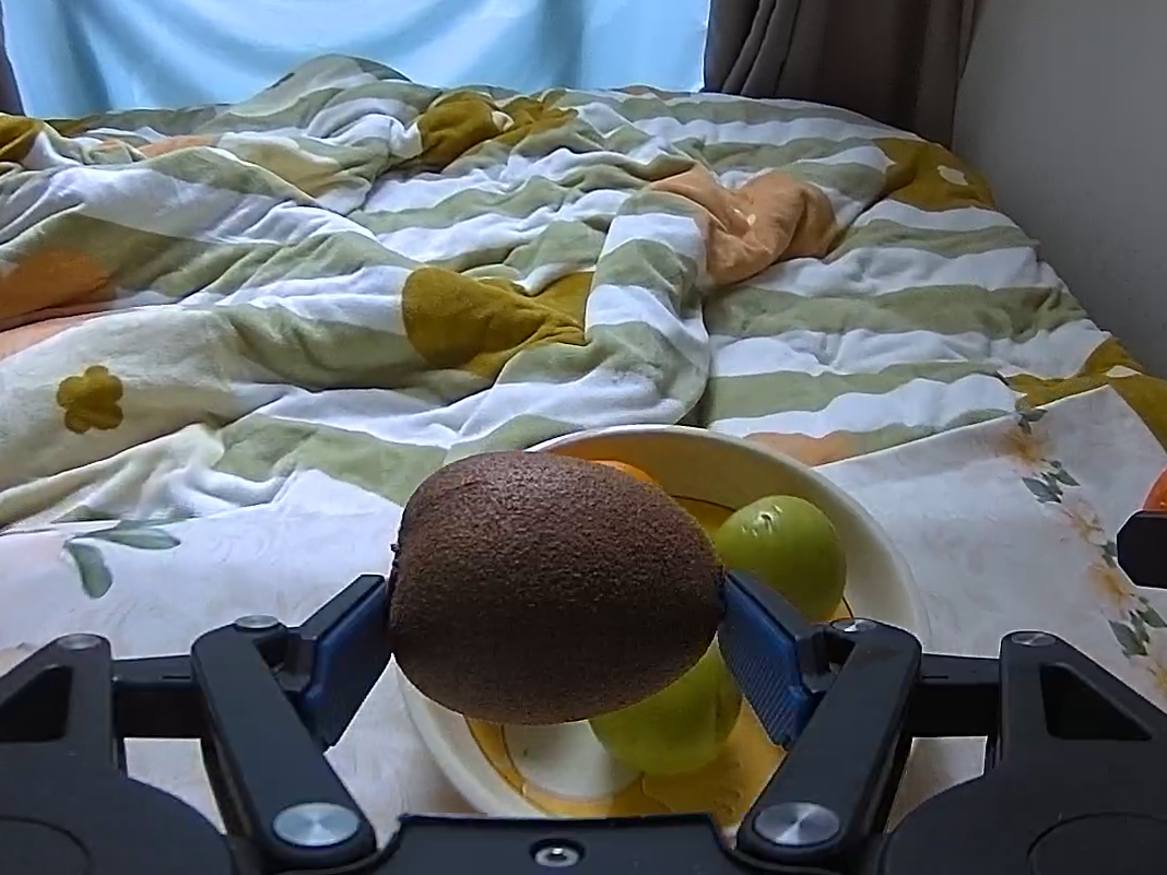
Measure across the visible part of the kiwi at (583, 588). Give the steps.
Physical size ~ 5.3 cm
Edge pixels: (390, 588), (720, 588)
Apparent size = 720 - 390 = 330 px
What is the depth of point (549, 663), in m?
0.119
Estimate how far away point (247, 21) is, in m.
1.239
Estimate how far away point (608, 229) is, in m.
0.856
